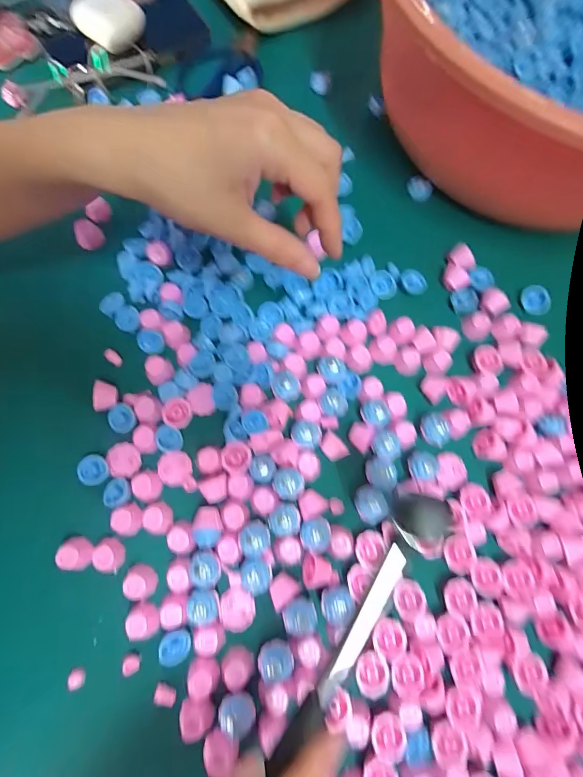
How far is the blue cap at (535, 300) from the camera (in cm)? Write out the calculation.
Edges: (519, 301), (551, 301)
Real size ≈ 2.7 cm
Size in the image = 551 - 519 = 32 px
Focal length ≈ 380 px
Distance from the camera = focal length × real size / size in the image = 380 × 2.7 / 32 = 32.1 cm
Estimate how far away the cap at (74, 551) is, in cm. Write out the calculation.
Edges: (55, 554), (92, 554)
Real size ≈ 2.4 cm
Size in the image = 92 - 55 = 37 px
Distance from the camera = focal length × real size / size in the image = 380 × 2.4 / 37 = 24.6 cm
